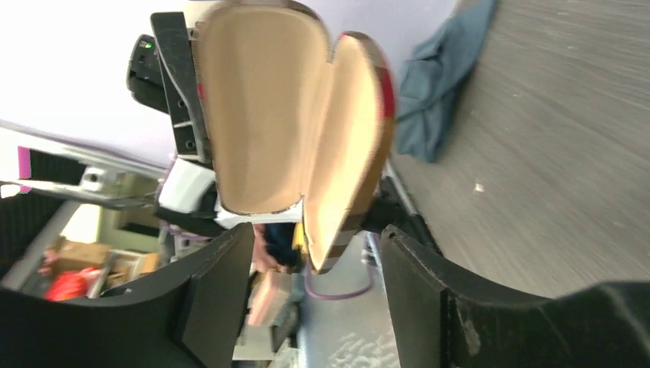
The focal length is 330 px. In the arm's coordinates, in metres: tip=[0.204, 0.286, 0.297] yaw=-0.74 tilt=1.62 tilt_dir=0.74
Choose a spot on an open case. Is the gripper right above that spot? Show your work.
Open case: pixel (260, 106)
Spot straight below the gripper: right of the image
Offset right in the image: about 0.010 m (measured parallel to the ground, though from here the point appears left of the landing spot)
Offset up in the image: about 0.062 m
Image right, in the arm's axes = (cos(yaw), sin(yaw)) = (cos(-0.74), sin(-0.74)) = (0.738, -0.674)
Image up, in the arm's axes = (-sin(yaw), cos(yaw)) = (0.674, 0.738)
Move = offset right * image right + offset up * image up = 0.010 * (0.738, -0.674) + 0.062 * (0.674, 0.738) = (0.049, 0.039) m
New position = tip + move = (0.204, 0.286) + (0.049, 0.039) = (0.253, 0.325) m
Distance to move = sqrt(0.049^2 + 0.039^2) = 0.063 m
Lined up (within 0.02 m)? 0.063 >= 0.02, so no
